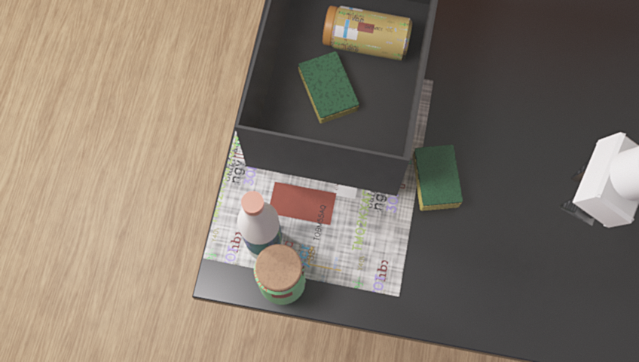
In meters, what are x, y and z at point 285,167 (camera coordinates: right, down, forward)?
(-0.055, -0.022, 1.151)

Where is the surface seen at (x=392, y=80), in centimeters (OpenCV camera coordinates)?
(13.0, -17.8, 123.7)

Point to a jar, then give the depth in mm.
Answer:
(279, 274), 1008 mm

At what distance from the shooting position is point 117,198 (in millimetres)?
2075

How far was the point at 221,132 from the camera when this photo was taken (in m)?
2.144

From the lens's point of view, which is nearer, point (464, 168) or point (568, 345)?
point (568, 345)

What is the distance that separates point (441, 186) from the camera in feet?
3.744

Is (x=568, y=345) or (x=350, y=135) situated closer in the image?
(x=568, y=345)

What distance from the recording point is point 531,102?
4.029ft

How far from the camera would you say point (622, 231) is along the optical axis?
1153 millimetres

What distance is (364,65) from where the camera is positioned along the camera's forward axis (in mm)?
1246

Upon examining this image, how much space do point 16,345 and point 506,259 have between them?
4.702 ft

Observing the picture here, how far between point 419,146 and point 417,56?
0.567ft

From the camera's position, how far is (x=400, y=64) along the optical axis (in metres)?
1.247

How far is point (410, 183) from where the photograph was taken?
1.178 m

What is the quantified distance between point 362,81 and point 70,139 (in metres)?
1.230

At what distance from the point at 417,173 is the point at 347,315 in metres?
0.259

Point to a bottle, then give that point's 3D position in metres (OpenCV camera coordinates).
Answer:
[258,224], at (-0.084, 0.060, 0.973)

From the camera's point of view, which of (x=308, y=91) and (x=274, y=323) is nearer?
(x=308, y=91)
